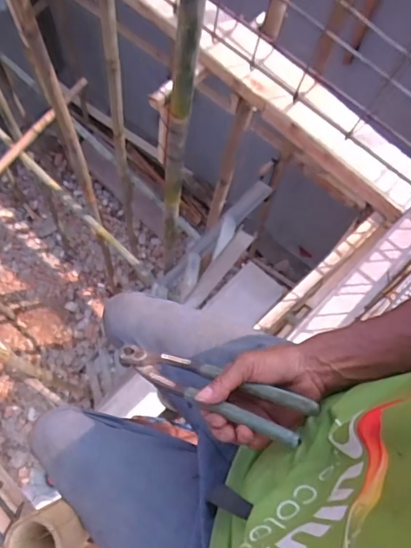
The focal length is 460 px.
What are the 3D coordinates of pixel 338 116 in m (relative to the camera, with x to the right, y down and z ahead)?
(0.360, -0.428, 1.324)

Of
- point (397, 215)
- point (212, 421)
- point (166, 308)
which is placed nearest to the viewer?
point (212, 421)

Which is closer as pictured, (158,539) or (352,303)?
(158,539)

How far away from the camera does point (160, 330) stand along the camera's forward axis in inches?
24.76

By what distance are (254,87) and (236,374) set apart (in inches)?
45.87

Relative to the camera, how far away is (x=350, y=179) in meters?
1.329

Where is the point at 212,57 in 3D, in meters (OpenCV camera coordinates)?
(0.019, -0.640, 1.435)

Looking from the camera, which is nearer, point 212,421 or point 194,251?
point 212,421

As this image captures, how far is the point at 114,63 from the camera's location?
2.428 meters

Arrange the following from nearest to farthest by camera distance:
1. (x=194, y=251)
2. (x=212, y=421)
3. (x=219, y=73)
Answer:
(x=212, y=421), (x=219, y=73), (x=194, y=251)

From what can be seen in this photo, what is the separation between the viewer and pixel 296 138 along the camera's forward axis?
4.513 feet

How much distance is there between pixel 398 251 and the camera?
1.244 metres

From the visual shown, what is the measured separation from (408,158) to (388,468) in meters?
1.233

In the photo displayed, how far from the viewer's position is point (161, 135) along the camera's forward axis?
1700mm

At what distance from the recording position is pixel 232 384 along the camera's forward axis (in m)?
0.435

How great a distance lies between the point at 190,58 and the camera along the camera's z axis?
4.126 feet

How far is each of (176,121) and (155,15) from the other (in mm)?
335

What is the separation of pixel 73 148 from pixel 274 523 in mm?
2589

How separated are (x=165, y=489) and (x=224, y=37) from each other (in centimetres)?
133.3

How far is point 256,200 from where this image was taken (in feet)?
7.072

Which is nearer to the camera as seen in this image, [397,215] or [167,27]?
[397,215]

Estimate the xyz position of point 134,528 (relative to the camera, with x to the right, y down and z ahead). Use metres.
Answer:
(-0.076, 0.274, 0.477)

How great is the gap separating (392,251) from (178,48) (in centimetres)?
75.9
